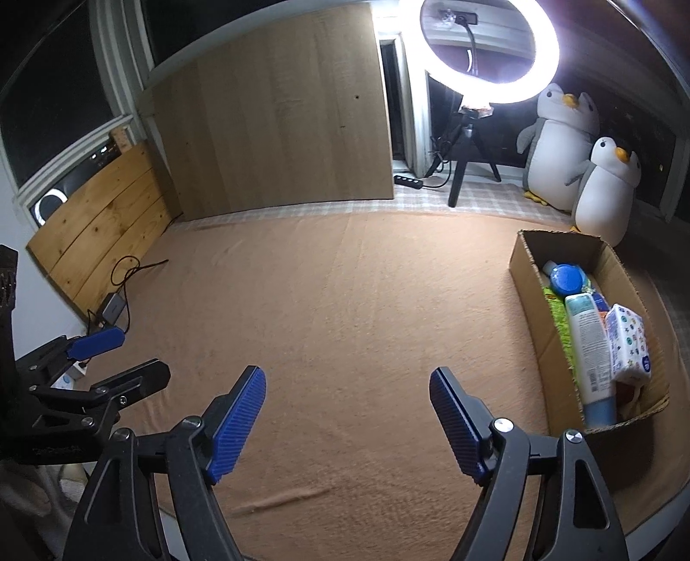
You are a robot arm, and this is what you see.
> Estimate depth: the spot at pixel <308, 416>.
around 25.0 centimetres
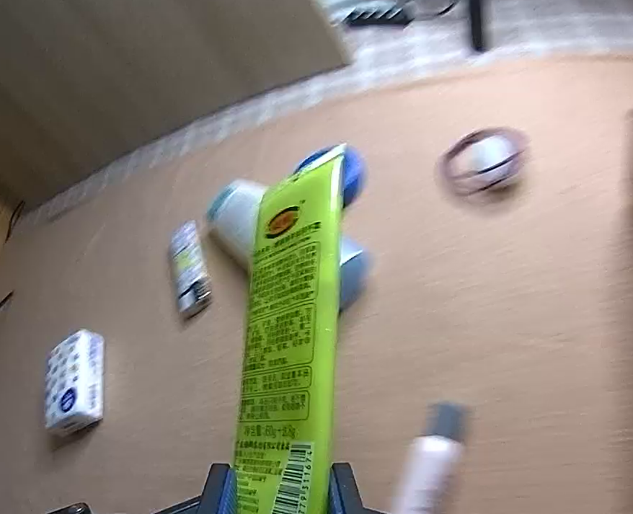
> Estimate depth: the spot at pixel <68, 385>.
around 29.2 centimetres
